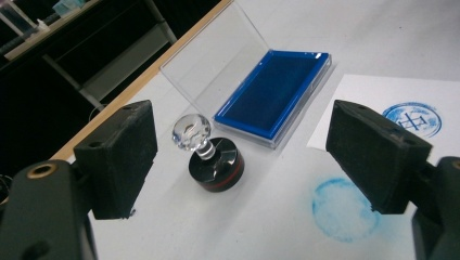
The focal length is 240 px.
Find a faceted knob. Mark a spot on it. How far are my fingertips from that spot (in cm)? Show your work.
Where the fingertips would meet: at (240, 120), depth ≈ 10.8 cm
Faceted knob: at (192, 127), depth ≈ 19.2 cm
Forward = object depth - fingertip depth = 19.2 - 10.8 = 8.4 cm
Right of the fingertips ≈ -3.5 cm
Down from the fingertips ≈ 0.2 cm
Total distance = sqrt(forward^2 + right^2 + down^2) = sqrt(8.4^2 + (-3.5)^2 + 0.2^2) = 9.1 cm
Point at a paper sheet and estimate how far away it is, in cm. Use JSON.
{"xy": [419, 103], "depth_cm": 20.7}
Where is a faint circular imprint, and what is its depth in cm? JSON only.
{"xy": [347, 220], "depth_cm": 17.1}
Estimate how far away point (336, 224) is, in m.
0.173
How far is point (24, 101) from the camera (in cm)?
134.9
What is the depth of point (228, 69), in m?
0.366
